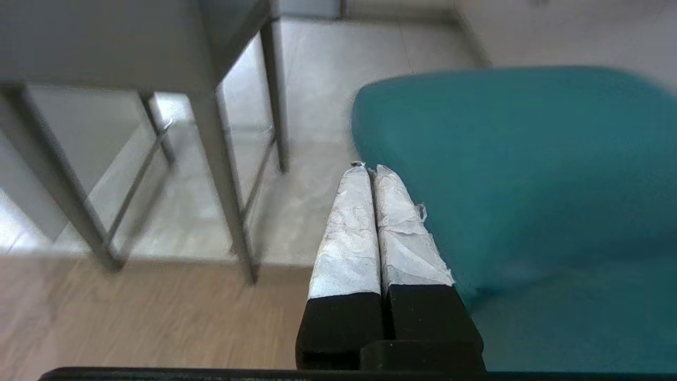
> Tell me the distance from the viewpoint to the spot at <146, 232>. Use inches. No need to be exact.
38 in
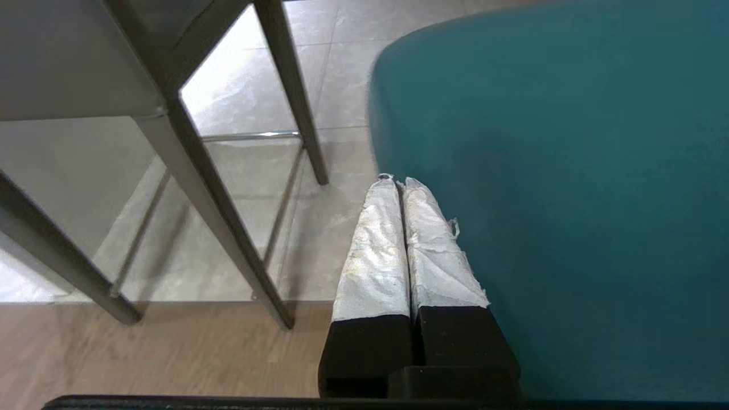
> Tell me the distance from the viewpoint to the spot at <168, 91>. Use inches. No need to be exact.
15 in
